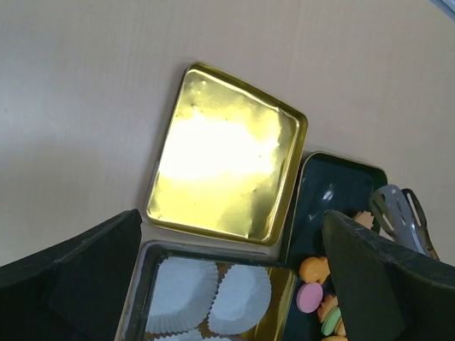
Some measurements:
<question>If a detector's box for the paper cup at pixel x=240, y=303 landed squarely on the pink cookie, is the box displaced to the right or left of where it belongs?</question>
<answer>right</answer>
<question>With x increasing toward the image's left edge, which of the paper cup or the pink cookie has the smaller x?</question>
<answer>the pink cookie</answer>
